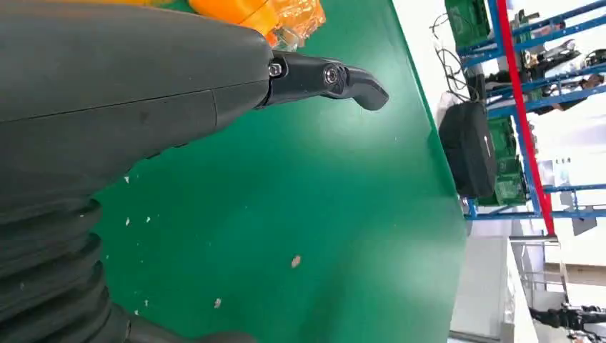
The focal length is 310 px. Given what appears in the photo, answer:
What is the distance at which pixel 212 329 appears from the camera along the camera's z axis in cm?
28.5
